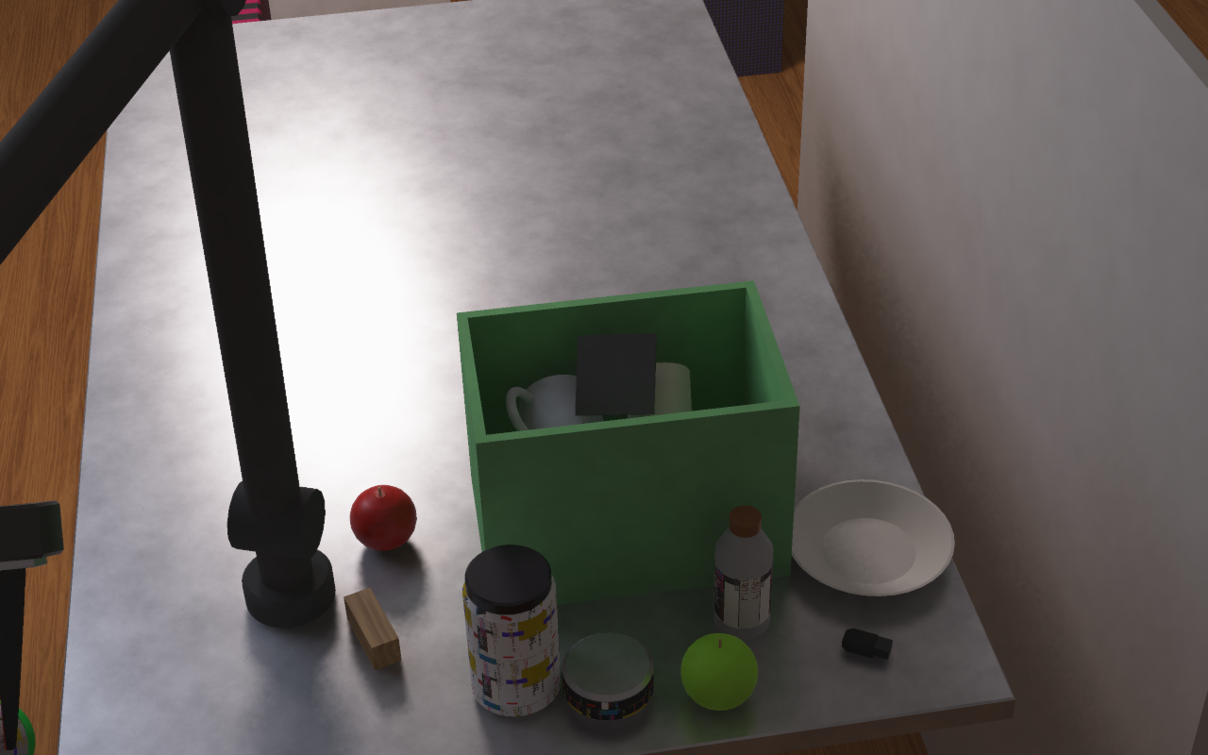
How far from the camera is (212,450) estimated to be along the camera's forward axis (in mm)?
2022

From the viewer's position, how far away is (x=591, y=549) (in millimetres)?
1790

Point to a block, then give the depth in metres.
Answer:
(373, 629), 1.768 metres

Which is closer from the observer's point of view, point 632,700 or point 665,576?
point 632,700

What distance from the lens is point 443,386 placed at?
2.099m

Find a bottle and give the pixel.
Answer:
[743,576]

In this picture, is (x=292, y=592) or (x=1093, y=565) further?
(x=1093, y=565)

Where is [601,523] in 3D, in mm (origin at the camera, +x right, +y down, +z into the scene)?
(-2, 139, 1770)

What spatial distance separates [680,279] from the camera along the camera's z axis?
7.375 ft

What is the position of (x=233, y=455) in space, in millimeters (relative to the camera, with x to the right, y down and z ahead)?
(-401, 84, 2015)

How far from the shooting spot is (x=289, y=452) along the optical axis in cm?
171.7

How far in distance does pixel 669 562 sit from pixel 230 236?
21.46 inches

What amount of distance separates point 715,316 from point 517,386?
213 millimetres

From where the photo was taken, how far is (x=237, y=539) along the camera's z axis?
175.8cm

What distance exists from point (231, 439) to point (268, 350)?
1.383 ft

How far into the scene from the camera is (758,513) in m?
1.726

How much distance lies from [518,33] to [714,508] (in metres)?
1.168

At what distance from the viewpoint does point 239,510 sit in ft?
5.743

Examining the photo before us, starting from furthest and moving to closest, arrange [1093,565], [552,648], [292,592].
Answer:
1. [1093,565]
2. [292,592]
3. [552,648]
